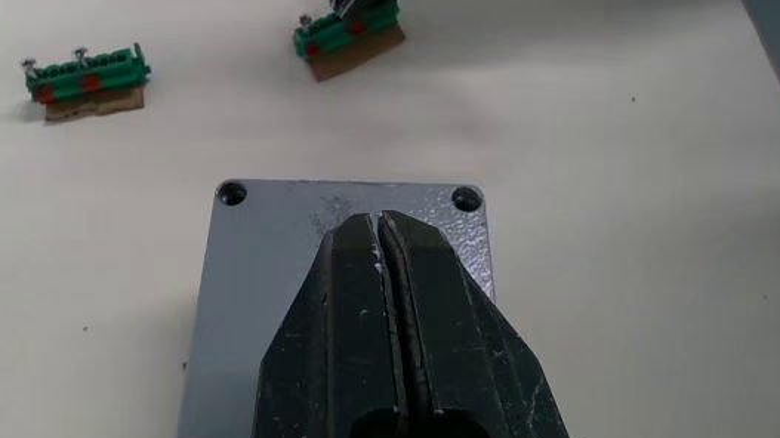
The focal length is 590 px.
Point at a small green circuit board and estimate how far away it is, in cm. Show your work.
Pixel: (120, 68)
Opposite edges: (25, 85), (144, 61)
Size in the image = sqrt((144 - 25)**2 + (85 - 61)**2) = 121 px
Real size ~ 4.8 cm
Distance from the camera = focal length * real size / size in the image = 590 * 4.8 / 121 = 23.4 cm
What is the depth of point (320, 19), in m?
0.248
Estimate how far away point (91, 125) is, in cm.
24.2
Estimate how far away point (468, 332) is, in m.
0.065
